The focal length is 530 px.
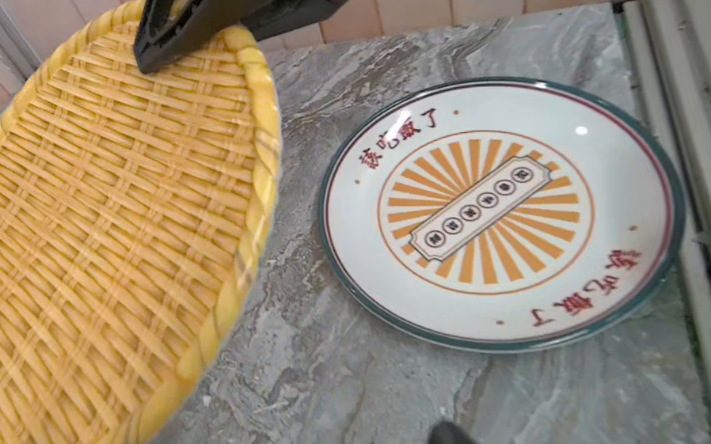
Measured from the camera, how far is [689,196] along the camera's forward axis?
38.2 centimetres

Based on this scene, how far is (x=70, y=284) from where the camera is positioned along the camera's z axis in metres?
0.19

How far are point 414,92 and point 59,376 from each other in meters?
0.37

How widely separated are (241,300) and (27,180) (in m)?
0.14

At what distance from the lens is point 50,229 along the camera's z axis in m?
0.20

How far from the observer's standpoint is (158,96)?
19.7 cm

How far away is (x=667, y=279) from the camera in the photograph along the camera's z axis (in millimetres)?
348

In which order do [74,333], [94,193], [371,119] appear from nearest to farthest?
[74,333] < [94,193] < [371,119]

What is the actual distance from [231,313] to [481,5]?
1.665 feet

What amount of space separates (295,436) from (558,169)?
229 millimetres

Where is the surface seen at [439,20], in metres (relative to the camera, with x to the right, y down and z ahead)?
(0.084, -0.200, 0.586)

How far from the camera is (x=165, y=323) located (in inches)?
6.26

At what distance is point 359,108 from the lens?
47.6 centimetres

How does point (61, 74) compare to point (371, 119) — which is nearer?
point (61, 74)

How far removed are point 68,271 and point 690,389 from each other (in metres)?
0.29

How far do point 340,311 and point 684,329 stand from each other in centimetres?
17.3

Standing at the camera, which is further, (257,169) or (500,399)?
(500,399)

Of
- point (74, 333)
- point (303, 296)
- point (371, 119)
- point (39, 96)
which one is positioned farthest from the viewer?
point (371, 119)

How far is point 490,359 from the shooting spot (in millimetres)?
337

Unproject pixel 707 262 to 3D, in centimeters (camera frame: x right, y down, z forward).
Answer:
(17.8, 1.6, 35.3)

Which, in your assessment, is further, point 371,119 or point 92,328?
point 371,119

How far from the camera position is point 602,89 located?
43.2cm

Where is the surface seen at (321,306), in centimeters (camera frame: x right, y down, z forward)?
(-2.6, 5.2, 37.2)
